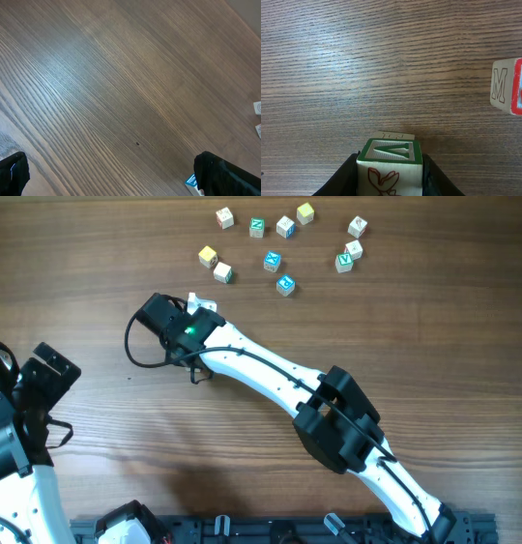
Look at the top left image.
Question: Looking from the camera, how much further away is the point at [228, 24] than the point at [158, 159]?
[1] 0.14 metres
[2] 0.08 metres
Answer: 1

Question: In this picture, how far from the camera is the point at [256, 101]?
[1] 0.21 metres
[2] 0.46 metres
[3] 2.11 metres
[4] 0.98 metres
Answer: 2

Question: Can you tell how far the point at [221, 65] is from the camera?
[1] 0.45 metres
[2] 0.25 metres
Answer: 1

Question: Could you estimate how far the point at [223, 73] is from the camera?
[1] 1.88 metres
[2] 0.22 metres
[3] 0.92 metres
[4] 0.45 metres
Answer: 4

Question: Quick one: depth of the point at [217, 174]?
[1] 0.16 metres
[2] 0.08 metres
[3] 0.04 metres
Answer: 2

